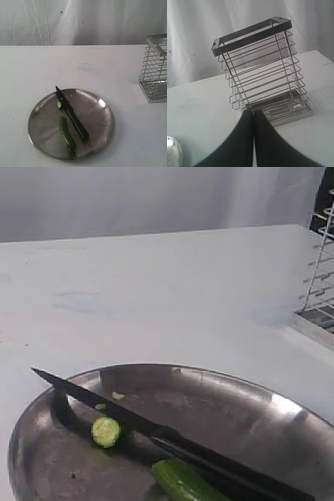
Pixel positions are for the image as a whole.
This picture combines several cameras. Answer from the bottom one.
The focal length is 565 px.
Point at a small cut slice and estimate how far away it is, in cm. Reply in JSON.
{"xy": [106, 432], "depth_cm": 39.3}
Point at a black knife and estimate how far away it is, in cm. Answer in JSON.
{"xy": [203, 461], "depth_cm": 37.2}
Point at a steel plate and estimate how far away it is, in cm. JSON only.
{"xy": [66, 490], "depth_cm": 35.2}
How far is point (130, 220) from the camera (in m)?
0.859
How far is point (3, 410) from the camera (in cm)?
42.6
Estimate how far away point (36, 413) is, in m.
0.410
